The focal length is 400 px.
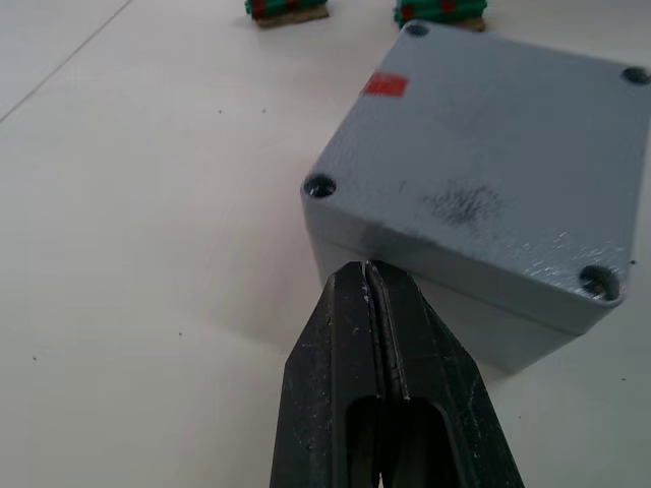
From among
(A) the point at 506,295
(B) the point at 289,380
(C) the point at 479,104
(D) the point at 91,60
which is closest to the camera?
(B) the point at 289,380

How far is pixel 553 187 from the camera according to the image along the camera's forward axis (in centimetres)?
8.8

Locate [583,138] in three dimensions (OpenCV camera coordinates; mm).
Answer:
(62, -25, 95)

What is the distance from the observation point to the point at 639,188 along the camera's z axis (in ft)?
0.283

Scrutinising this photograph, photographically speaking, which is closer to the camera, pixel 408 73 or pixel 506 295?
pixel 506 295

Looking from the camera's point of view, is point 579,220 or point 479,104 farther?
point 479,104

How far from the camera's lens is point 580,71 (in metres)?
0.109

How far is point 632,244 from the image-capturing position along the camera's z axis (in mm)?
79

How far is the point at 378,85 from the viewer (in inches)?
4.32

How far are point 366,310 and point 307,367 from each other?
0.018 m

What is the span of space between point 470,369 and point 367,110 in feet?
0.228

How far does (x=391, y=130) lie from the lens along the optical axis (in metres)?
0.100

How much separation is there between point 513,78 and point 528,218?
0.158 feet

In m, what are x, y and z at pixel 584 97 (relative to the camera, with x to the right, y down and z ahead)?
(0.068, -0.038, 0.103)

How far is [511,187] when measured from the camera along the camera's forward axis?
88 mm

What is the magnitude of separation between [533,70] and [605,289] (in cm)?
6.7

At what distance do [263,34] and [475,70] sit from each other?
0.501ft

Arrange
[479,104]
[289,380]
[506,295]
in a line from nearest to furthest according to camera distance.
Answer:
[289,380] → [506,295] → [479,104]

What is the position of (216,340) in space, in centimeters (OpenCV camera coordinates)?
(-3.8, 3.3, 13.7)

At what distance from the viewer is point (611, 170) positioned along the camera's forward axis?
89 millimetres

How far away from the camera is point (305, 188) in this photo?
0.088 m

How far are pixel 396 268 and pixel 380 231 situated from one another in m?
0.010

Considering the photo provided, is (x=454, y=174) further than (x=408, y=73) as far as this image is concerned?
No
